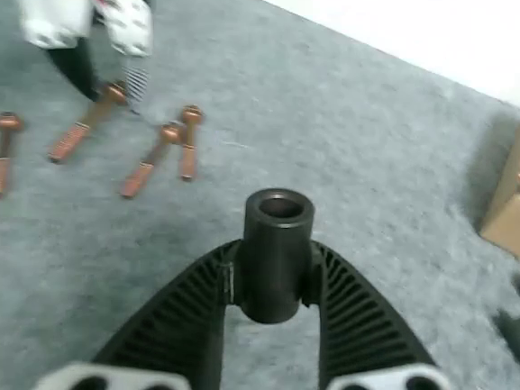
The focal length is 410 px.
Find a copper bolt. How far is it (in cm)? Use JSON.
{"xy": [62, 149], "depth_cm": 29.3}
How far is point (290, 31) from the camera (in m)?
0.482
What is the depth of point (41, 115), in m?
0.328
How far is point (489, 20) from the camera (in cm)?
42.0
